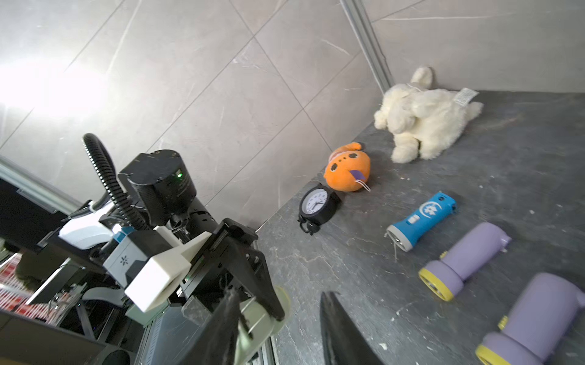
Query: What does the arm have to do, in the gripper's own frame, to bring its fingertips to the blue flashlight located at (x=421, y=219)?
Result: In the end effector's own frame, reaching the blue flashlight located at (x=421, y=219) takes a move of 24.2 cm to the right, 12.6 cm down and 23.3 cm forward.
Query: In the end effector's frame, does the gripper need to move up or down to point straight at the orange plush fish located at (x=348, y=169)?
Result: To aim directly at the orange plush fish located at (x=348, y=169), the end effector must shift, in its own frame, down.
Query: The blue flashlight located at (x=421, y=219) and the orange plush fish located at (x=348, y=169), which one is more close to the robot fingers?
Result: Of the blue flashlight located at (x=421, y=219) and the orange plush fish located at (x=348, y=169), the one with less distance to the fingertips is the blue flashlight.
